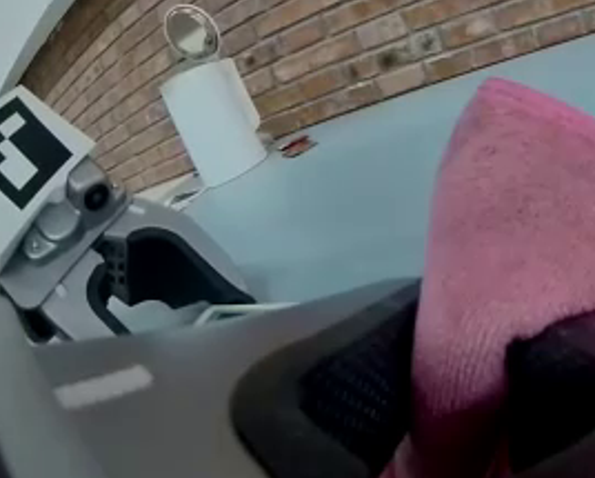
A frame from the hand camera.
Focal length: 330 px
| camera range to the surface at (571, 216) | 0.067 m. |
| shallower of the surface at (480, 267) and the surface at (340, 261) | The surface at (480, 267). |
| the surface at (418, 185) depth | 0.294 m. |
